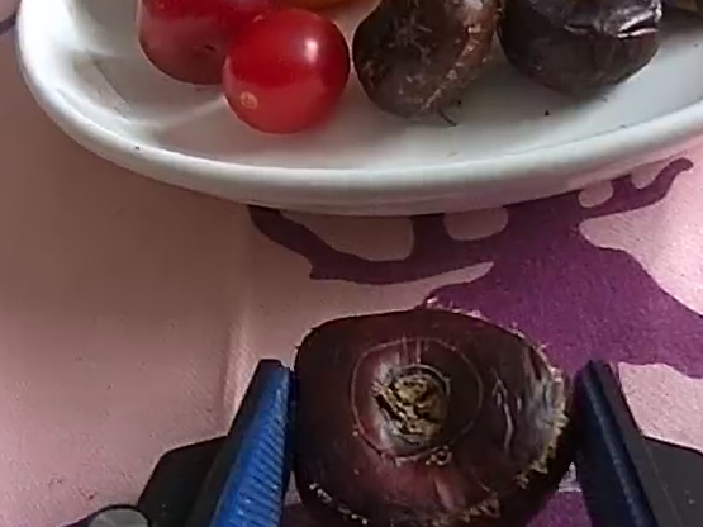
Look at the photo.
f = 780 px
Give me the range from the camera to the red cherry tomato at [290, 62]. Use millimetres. Approx. 170 millimetres
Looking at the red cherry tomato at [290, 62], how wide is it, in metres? Approx. 0.028 metres
